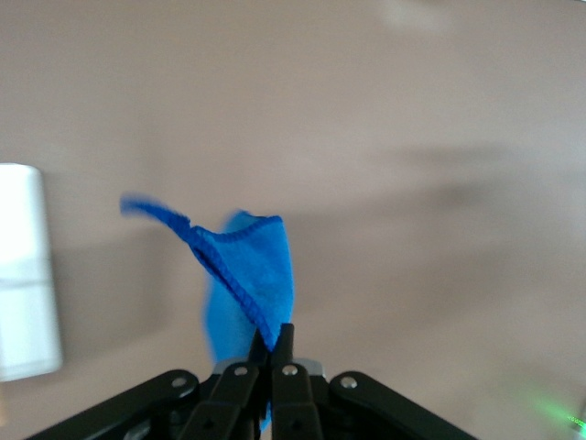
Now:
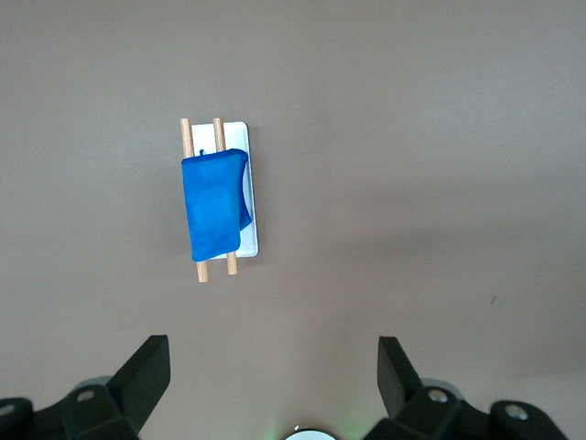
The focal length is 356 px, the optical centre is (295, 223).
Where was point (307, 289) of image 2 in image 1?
hidden
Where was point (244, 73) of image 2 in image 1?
[28, 91]
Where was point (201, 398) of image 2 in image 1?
out of view
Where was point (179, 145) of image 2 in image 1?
out of view
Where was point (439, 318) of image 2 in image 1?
hidden
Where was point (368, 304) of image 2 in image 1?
hidden
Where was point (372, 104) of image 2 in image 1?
[226, 150]
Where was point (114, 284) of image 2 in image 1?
out of view
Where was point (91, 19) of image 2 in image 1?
out of view
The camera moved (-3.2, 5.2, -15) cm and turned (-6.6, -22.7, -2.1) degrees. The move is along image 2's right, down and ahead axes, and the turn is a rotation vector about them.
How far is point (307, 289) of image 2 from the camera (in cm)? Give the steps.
In image 1: hidden, so can't triangulate
Depth by eye ≈ 67.5 cm
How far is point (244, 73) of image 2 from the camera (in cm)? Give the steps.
In image 1: (28, 91)
Lens distortion: small
Without the rotation = (28, 91) rotated by (6.6, 22.7, 2.1) degrees = (203, 64)
Parallax in x = 203 - 244 = -41 px
Pixels from centre = 203 - 295 = -92 px
Depth = (focal length × move right - pixels from centre × move ahead) / parallax = (356 × (-3.2) - (-92) × (-15)) / (-41) = (-1139.2 - 1380) / (-41) = -2519.2 / (-41) = 61.4 cm
